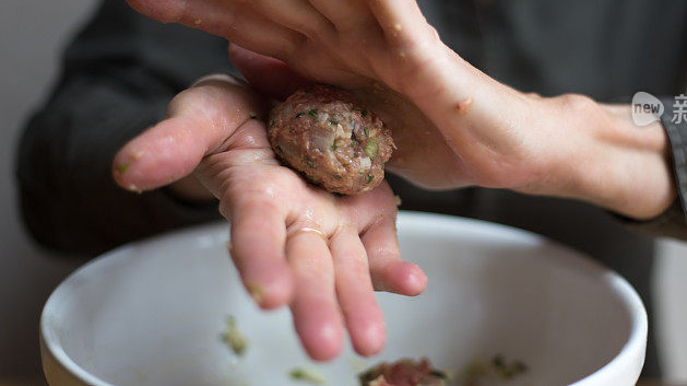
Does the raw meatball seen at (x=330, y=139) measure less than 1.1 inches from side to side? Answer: no
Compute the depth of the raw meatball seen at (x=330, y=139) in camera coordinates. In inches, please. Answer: 15.5
